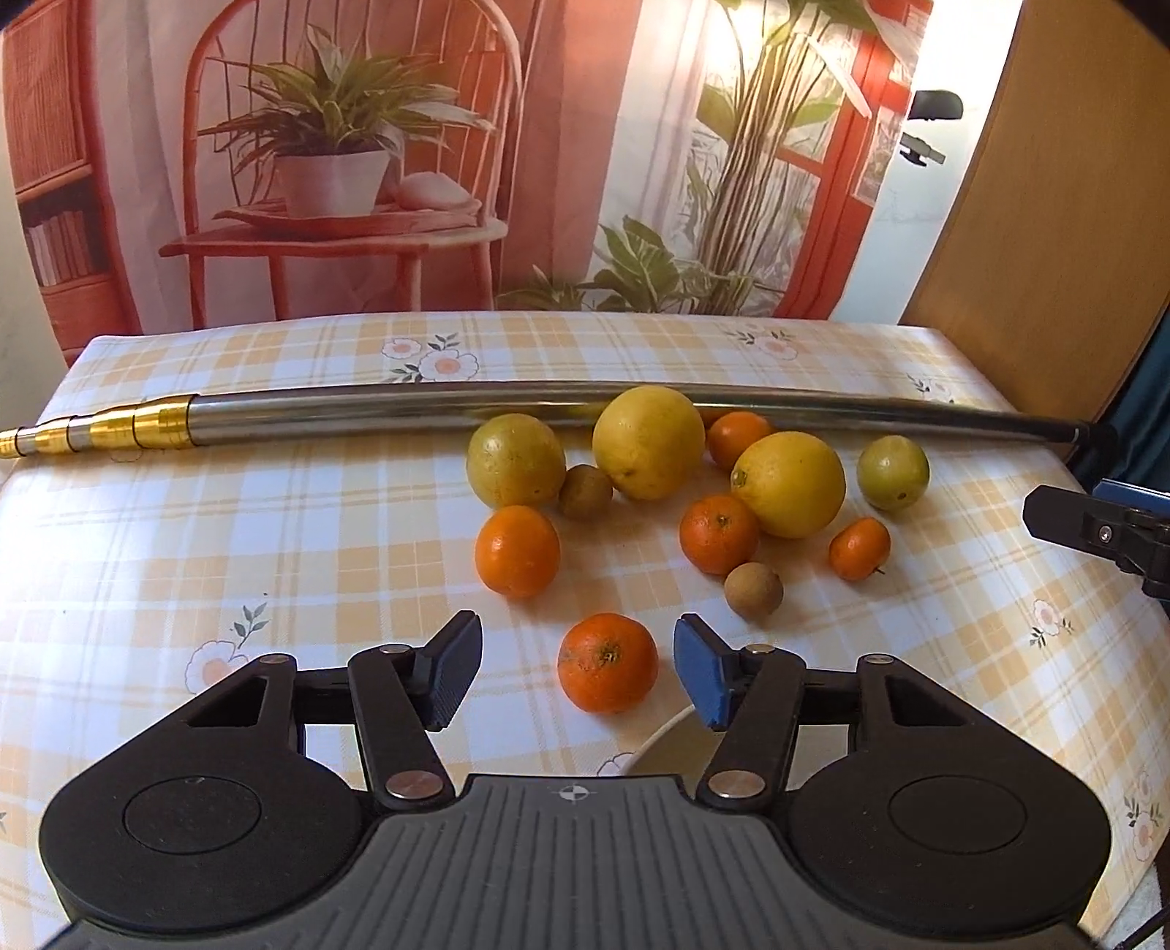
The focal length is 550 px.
depth of the checked tablecloth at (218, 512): 9.3 inches
farther from viewpoint the long metal telescopic pole vs the yellow-green citrus: the long metal telescopic pole
true width of the mandarin: 1.5 inches
